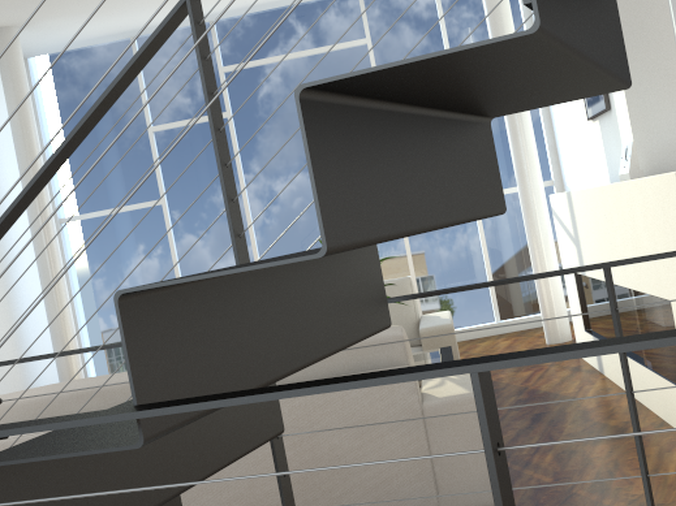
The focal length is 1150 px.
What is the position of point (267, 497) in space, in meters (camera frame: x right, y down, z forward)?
(-0.20, 0.69, 3.24)

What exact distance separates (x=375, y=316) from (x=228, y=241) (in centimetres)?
581

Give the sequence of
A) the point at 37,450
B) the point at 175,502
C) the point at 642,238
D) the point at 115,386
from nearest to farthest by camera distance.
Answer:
1. the point at 37,450
2. the point at 175,502
3. the point at 115,386
4. the point at 642,238

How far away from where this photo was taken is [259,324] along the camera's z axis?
155 cm

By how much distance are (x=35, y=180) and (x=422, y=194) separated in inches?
40.4

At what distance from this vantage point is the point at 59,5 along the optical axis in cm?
648

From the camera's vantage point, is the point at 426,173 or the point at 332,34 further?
the point at 332,34

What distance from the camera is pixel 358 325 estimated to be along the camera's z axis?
1.92 m

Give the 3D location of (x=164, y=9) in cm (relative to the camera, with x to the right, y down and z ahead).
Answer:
(-107, -150, 709)

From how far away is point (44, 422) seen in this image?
3.97ft

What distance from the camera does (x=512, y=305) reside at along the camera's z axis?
7.67m

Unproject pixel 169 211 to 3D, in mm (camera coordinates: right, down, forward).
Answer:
(-1135, -282, 7784)

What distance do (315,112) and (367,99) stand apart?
170 millimetres

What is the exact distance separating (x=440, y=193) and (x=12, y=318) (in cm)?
554

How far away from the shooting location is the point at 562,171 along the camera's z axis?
7510 mm

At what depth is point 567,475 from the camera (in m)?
3.50

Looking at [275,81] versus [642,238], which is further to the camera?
[275,81]

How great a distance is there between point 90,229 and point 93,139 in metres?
0.61

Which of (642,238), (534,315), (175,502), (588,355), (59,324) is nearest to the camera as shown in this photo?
(588,355)

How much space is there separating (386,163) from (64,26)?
605 cm

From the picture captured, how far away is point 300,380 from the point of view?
3.31 metres

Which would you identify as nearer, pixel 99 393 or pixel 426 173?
pixel 426 173

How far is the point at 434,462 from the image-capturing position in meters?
3.21
